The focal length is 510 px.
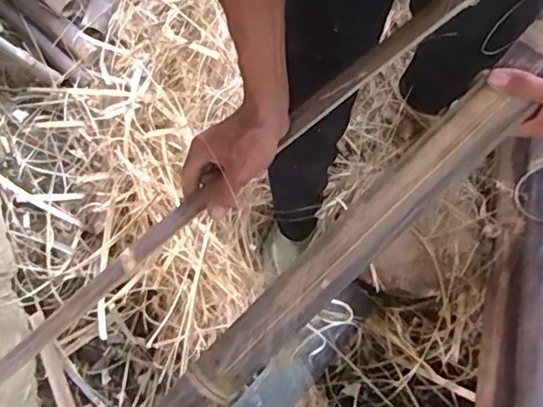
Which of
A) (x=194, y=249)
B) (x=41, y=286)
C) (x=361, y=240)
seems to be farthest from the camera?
(x=41, y=286)

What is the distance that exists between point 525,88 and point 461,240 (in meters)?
0.60

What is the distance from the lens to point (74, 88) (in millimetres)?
1311

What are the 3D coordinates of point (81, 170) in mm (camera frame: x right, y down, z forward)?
(-495, -85, 1259)

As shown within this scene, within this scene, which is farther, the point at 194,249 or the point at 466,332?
the point at 466,332

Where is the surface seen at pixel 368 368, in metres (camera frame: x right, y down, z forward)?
(0.190, 0.332, 1.137)

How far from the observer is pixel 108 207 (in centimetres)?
115.4

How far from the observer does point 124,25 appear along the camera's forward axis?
1.38 metres

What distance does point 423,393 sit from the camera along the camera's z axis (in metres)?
1.14

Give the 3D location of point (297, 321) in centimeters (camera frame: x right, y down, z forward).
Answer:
(2.2, 11.4, 53.1)

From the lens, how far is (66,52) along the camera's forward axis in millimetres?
1305

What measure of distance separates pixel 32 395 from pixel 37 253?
31.1 centimetres

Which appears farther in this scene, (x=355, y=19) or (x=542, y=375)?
(x=542, y=375)

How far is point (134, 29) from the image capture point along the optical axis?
136.7 centimetres

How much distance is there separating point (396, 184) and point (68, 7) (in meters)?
1.23

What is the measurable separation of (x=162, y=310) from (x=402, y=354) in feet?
1.67

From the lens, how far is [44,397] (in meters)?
1.11

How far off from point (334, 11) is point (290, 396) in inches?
27.57

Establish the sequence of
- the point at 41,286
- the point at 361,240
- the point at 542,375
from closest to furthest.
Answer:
the point at 361,240 < the point at 542,375 < the point at 41,286

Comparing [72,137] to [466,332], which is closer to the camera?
[466,332]

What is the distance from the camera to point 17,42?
1364 millimetres

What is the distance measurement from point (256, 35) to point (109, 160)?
0.82 m

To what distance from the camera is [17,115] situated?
4.293 ft
